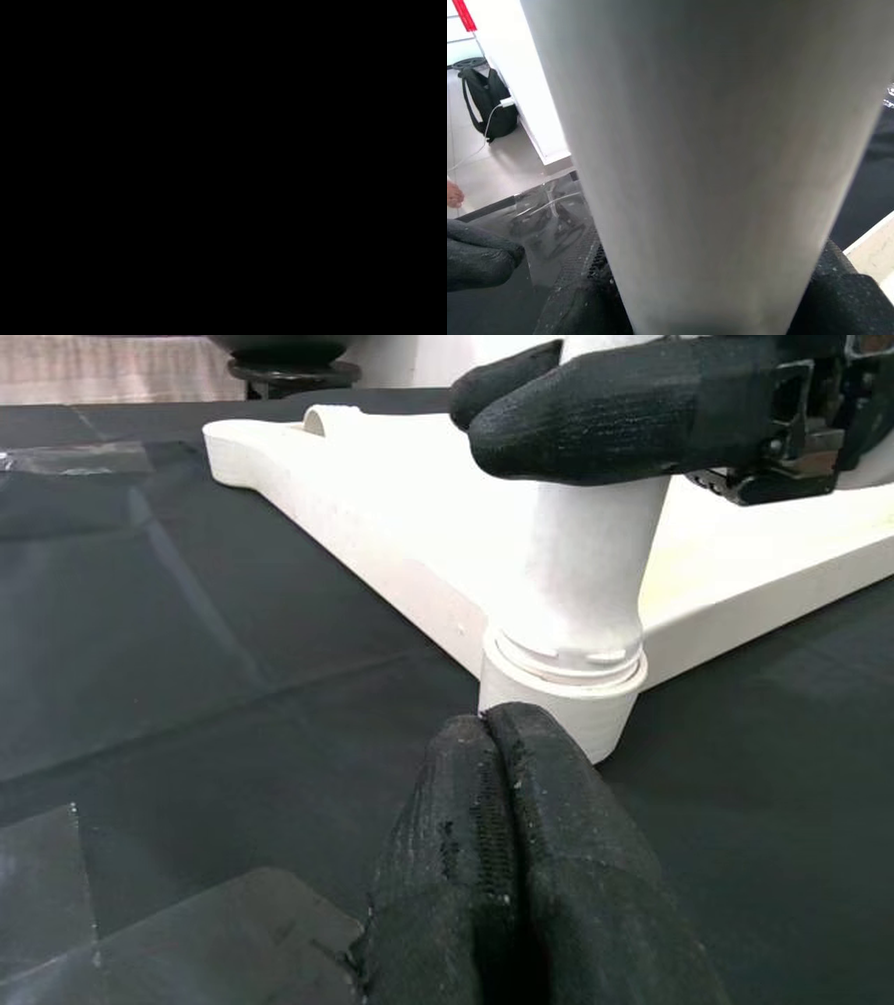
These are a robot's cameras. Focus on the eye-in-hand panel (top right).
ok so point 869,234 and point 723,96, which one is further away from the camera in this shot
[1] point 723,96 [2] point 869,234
2
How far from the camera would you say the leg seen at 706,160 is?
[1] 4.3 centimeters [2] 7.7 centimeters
1
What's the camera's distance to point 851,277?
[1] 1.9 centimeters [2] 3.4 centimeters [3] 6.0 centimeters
3
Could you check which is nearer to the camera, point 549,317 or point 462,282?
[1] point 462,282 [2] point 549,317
2
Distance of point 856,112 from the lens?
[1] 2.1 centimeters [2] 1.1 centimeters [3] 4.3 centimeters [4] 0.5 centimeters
3
